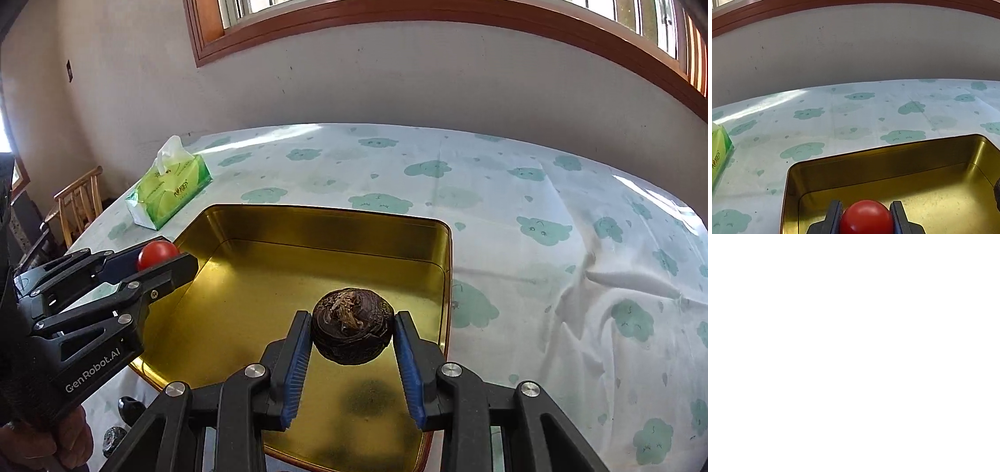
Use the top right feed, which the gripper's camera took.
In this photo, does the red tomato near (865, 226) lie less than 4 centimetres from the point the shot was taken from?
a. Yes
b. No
b. No
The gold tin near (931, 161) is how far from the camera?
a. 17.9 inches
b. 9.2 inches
b. 9.2 inches
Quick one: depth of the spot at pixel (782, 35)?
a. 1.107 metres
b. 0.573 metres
b. 0.573 metres
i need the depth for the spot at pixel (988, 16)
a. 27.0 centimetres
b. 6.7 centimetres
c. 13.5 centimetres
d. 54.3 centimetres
d. 54.3 centimetres
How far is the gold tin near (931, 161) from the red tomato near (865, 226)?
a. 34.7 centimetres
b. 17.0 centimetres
b. 17.0 centimetres
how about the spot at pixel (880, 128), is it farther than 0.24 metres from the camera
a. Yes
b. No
a. Yes
